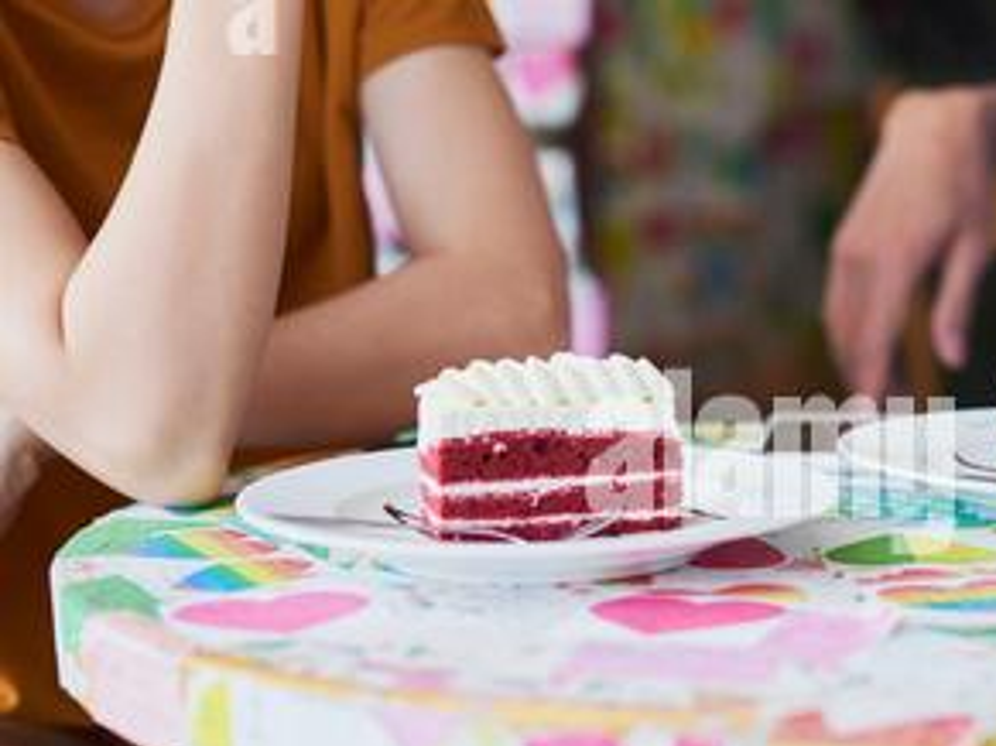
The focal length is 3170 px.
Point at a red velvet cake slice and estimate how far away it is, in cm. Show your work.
Pixel: (549, 449)
Edges: (419, 453), (679, 446)
Size in pixels = √((679 − 419)² + (453 − 446)²) = 260 px
Actual size ≈ 10.0 cm
Depth = focal length × actual size ÷ size in pixels = 3170 × 10.0 ÷ 260 = 121.9 cm
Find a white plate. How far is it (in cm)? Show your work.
Pixel: (593, 559)
Edges: (244, 518), (833, 504)
Size in pixels = √((833 − 244)² + (518 − 504)²) = 589 px
Actual size ≈ 23.3 cm
Depth = focal length × actual size ÷ size in pixels = 3170 × 23.3 ÷ 589 = 125.4 cm
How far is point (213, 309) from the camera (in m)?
1.275
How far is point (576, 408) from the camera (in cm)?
122.5
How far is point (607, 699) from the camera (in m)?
1.022
